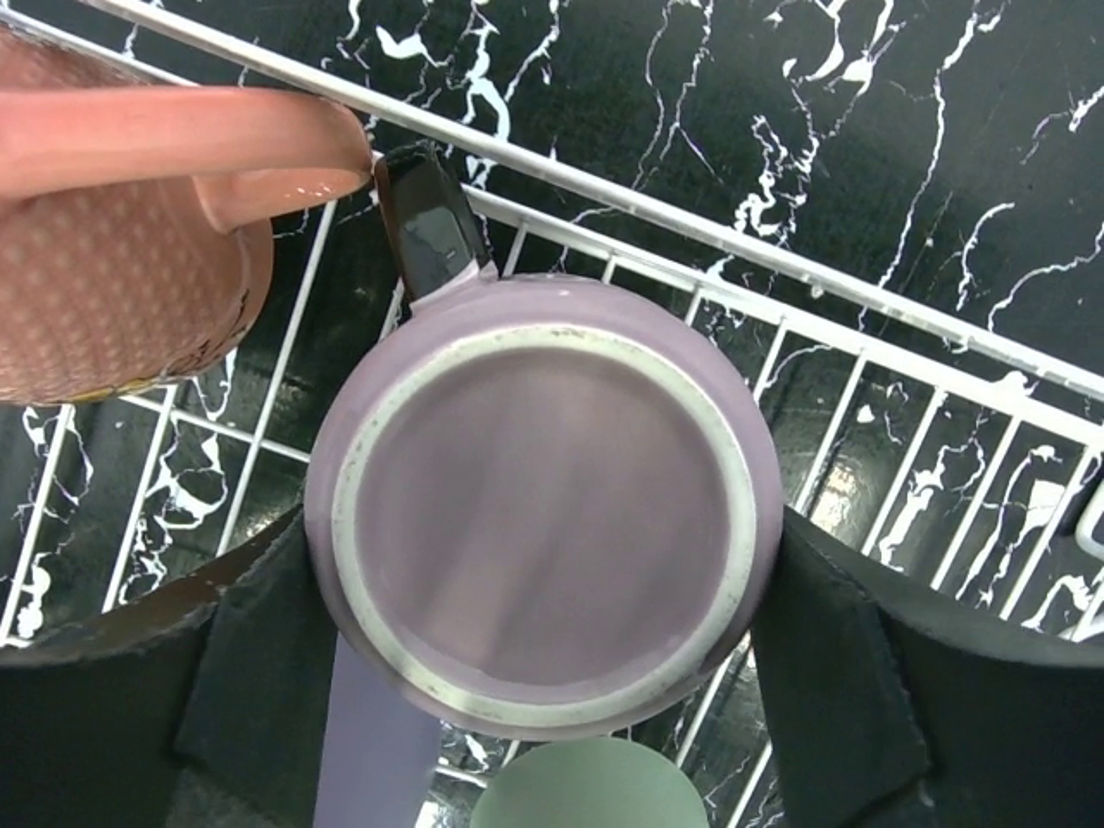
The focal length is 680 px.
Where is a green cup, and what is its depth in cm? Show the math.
Location: (592, 784)
Edges: (492, 782), (689, 782)
Size in the image = 689 - 492 = 197 px
Physical size ≈ 6.1 cm
Distance from the camera = focal length * physical size / size in the image = 680 * 6.1 / 197 = 21.1 cm
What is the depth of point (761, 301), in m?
0.237
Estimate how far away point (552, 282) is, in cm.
11.0
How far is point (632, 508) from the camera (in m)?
0.113
